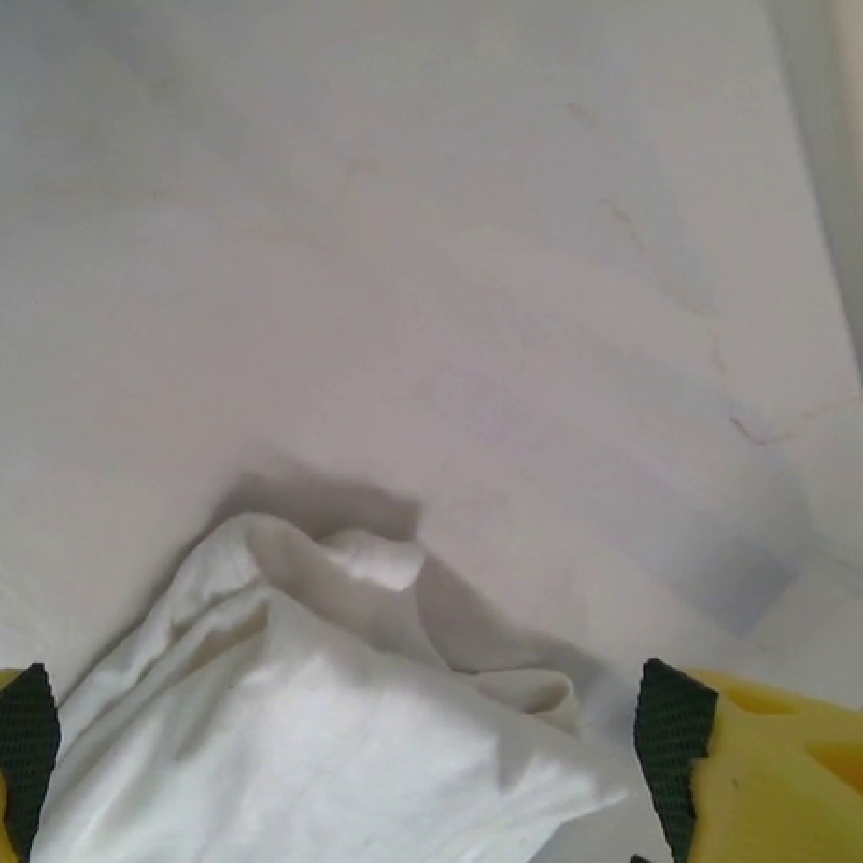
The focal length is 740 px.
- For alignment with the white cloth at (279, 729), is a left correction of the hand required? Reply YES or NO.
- YES.
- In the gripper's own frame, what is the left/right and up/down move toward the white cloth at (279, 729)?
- You'd move 1.7 cm to the left and 9.3 cm down.
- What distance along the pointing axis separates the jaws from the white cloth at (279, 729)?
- It's 8.0 cm.
